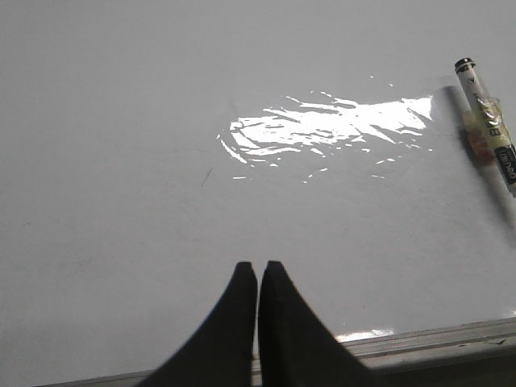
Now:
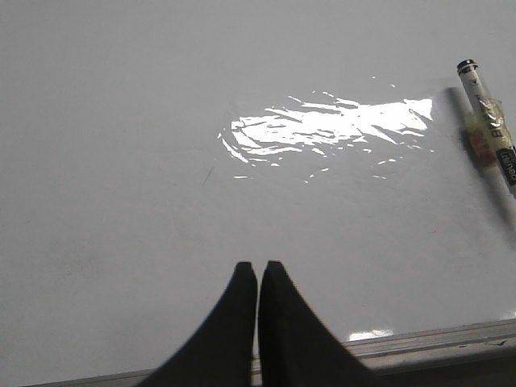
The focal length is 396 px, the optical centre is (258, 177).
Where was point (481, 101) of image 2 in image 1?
[479, 99]
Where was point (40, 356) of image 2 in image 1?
[40, 358]
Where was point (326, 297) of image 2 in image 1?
[325, 297]
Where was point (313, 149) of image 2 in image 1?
[311, 149]
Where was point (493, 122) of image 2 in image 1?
[491, 120]
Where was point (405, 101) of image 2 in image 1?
[403, 100]
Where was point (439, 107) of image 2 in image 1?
[437, 106]
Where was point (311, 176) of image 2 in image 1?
[310, 176]
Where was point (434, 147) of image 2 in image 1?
[432, 147]
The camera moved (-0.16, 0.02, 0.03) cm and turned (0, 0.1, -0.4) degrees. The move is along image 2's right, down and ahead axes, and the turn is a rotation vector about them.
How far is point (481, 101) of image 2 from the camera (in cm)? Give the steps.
In image 1: (479, 99)
Lens distortion: small
With the camera's turn undone = (479, 99) rotated by (0, -0.1, 0.4) degrees = (479, 101)
Disparity in x = 479 - 481 = -2 px, too small to triangulate
Estimated depth ≈ 30.5 cm
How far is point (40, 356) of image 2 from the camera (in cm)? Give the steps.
In image 1: (40, 358)
Lens distortion: small
With the camera's turn undone = (40, 358) rotated by (0, -0.1, 0.4) degrees = (38, 357)
Disparity in x = 38 - 40 = -2 px, too small to triangulate
Estimated depth ≈ 24.4 cm
